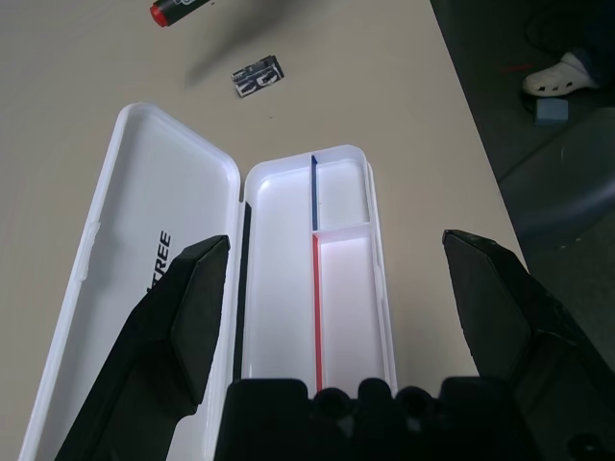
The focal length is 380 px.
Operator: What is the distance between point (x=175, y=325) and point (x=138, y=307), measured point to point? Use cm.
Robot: 1.1 centimeters
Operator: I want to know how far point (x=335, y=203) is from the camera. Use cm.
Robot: 24.7 centimeters
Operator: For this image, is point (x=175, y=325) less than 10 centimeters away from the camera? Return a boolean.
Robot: true
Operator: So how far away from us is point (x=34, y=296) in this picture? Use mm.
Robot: 284 millimeters
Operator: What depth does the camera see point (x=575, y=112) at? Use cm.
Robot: 108.5 centimeters
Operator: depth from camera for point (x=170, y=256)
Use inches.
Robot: 8.0 inches
